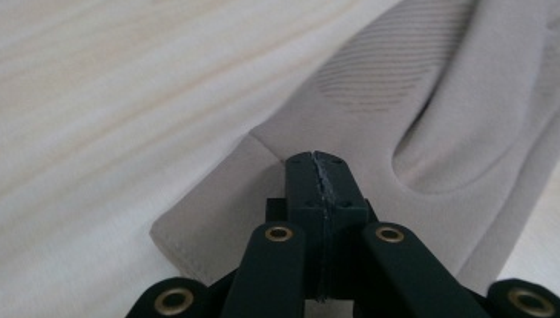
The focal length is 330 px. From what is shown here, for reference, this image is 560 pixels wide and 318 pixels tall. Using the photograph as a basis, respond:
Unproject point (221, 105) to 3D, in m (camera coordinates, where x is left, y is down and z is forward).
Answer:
(0.023, -0.021, 0.130)

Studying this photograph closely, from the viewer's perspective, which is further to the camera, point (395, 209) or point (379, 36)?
point (379, 36)

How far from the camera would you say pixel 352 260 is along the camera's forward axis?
7.9 cm

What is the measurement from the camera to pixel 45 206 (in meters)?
0.113

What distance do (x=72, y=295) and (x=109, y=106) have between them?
68 mm

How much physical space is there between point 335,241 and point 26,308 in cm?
9.6

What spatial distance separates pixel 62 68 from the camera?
136mm

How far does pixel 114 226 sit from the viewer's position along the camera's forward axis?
111mm

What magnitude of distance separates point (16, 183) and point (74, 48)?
0.060m

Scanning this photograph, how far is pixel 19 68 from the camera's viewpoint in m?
0.136

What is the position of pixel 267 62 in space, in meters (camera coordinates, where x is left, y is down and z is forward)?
(0.005, -0.040, 0.139)

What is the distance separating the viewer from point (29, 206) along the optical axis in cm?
11.3

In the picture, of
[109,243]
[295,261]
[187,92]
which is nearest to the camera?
[295,261]

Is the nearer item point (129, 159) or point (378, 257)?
point (378, 257)

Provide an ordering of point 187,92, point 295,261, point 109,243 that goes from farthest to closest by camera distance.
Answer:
1. point 187,92
2. point 109,243
3. point 295,261

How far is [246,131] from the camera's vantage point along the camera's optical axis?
0.116 metres

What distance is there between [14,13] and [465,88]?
0.645ft

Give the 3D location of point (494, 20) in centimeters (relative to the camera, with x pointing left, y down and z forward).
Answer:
(-10.0, -6.4, 15.2)

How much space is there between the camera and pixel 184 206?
0.317 feet

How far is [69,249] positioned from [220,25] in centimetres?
10.5

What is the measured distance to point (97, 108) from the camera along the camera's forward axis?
5.07 inches

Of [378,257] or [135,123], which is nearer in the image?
[378,257]
